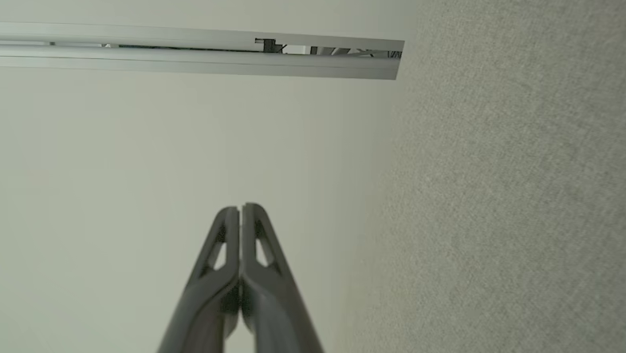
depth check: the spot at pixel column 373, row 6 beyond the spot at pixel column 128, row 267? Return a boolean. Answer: false
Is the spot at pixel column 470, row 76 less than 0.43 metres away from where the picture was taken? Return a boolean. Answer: true
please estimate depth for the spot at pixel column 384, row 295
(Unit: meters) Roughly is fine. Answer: 0.40 metres
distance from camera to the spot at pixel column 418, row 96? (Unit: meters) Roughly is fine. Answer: 0.35 metres
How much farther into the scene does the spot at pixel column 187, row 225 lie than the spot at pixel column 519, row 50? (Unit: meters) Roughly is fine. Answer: 0.60 metres
